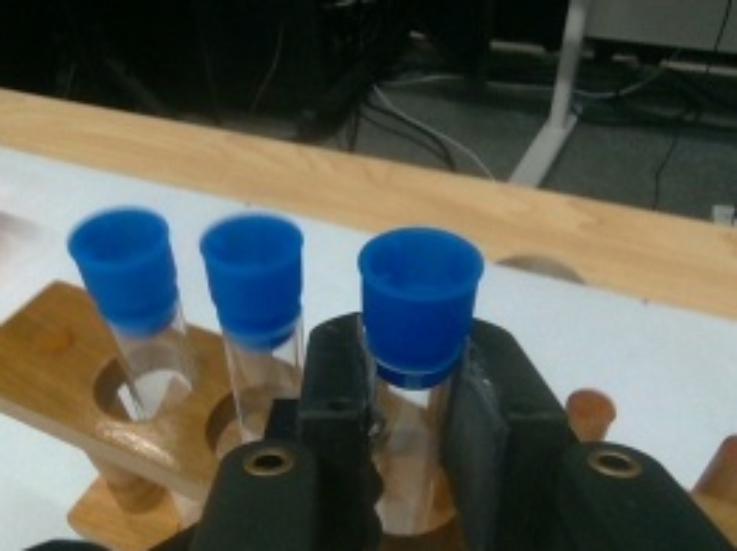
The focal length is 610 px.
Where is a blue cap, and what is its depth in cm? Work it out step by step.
Position in the image: (417, 260)
Endpoints: (420, 229), (420, 386)
Span in the image = 386 - 229 = 157 px
Physical span ≈ 1.8 cm
Depth = focal length · physical span / span in the image = 610 · 1.8 / 157 = 7.0 cm
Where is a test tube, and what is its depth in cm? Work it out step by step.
Position in the image: (251, 243)
Endpoints: (245, 213), (284, 398)
Span in the image = √((284 - 245)² + (398 - 213)²) = 189 px
Physical span ≈ 3.1 cm
Depth = focal length · physical span / span in the image = 610 · 3.1 / 189 = 10.0 cm
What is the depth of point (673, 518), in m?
0.060
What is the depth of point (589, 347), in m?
0.241
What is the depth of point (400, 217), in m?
0.347
